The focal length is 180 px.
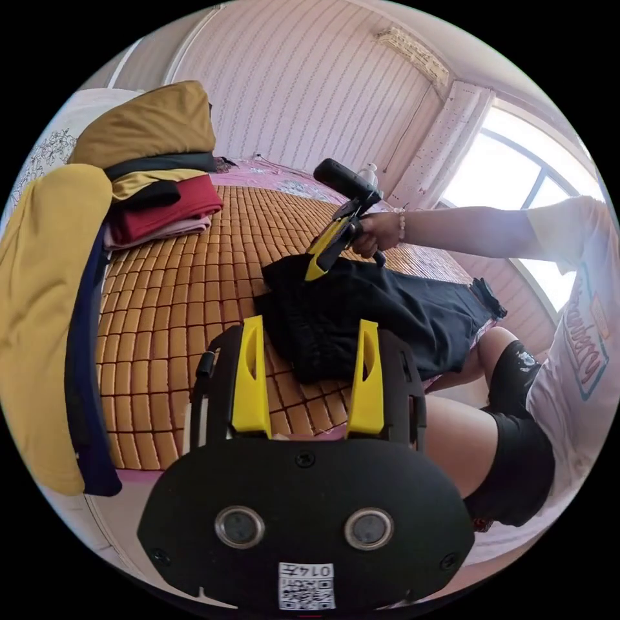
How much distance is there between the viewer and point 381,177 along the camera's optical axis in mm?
2119

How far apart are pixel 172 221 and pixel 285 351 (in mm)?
357

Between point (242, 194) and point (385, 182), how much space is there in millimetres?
2572

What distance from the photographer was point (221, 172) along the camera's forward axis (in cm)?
82.8

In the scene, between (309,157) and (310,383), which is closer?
(310,383)

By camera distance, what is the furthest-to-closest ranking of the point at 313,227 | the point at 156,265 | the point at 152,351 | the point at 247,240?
the point at 313,227
the point at 247,240
the point at 156,265
the point at 152,351

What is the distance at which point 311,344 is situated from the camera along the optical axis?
0.246 m

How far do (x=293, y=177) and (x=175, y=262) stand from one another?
1.415 meters

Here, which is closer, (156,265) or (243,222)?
(156,265)

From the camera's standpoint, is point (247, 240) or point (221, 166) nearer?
point (247, 240)

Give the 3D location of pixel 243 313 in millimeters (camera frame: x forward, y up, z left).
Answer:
(281, 4, 111)

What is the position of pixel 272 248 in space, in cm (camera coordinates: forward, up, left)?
(42.7, 16.7, 9.8)

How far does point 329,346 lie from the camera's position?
0.816 ft

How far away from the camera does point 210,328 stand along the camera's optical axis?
246 millimetres

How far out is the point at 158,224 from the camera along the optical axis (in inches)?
10.06

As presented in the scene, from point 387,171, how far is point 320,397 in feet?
10.131

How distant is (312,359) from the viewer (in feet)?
0.771

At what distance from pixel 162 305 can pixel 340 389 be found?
0.311 meters

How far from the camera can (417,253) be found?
0.911m

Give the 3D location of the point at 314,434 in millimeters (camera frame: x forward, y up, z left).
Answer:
(206, -153, -3)

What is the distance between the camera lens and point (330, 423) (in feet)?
0.726

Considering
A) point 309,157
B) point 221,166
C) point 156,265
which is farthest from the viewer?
point 309,157

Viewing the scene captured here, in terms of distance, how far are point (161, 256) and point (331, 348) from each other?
38.6cm
